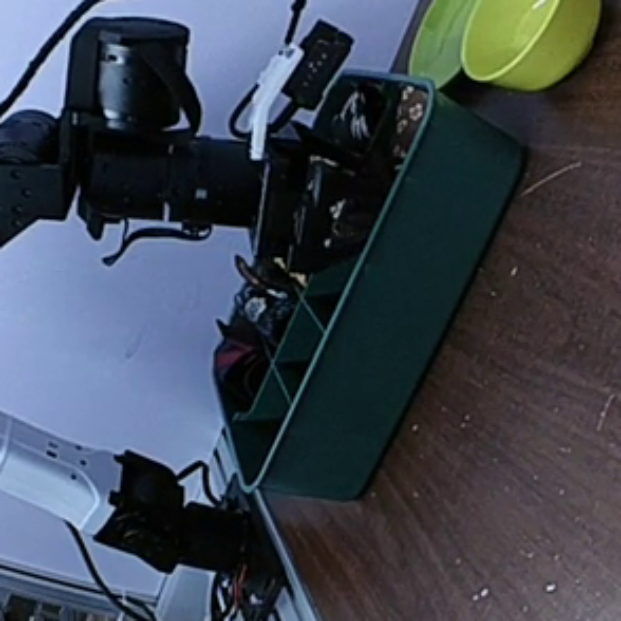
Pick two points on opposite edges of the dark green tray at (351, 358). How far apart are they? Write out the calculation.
True size ~ 27.2 cm
Edge pixels: (291, 493), (456, 107)
Apparent size = sqrt((456 - 291)**2 + (493 - 107)**2) = 420 px
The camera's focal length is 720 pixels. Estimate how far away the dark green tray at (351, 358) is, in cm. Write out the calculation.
Distance from the camera = focal length * true size / apparent size = 720 * 27.2 / 420 = 46.6 cm
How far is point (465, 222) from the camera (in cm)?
44.0
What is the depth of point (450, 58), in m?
0.595
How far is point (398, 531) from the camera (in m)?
0.449
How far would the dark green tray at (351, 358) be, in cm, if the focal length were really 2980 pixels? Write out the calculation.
Distance from the camera = focal length * true size / apparent size = 2980 * 27.2 / 420 = 193.0 cm
